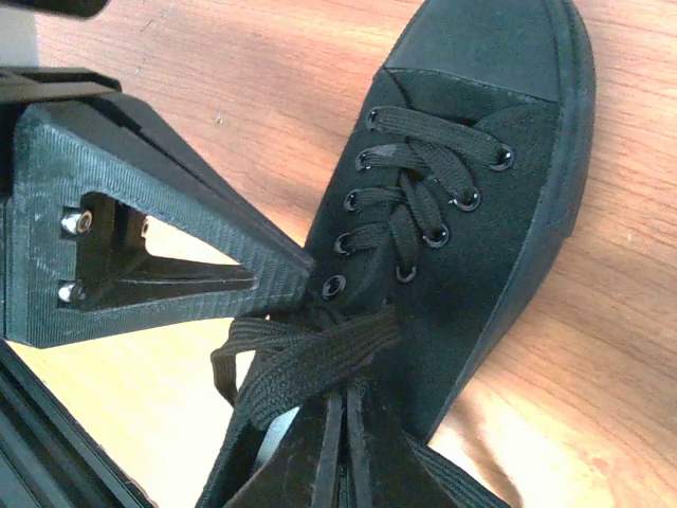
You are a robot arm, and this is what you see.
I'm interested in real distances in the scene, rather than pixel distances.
How far from point (90, 217) is point (515, 413)? Just about 6.2 inches.
How far from point (460, 270) is point (125, 427)? Just about 8.4 inches.
How far from point (394, 146) is point (203, 270)? Just about 3.0 inches.
What distance is point (515, 413) from the camera at? 6.2 inches or so.
Which one is farther, camera-wise: point (125, 427) or point (460, 270)? Point (125, 427) is farther.
Find the distance between point (203, 270) and the camera. Depth: 5.1 inches.
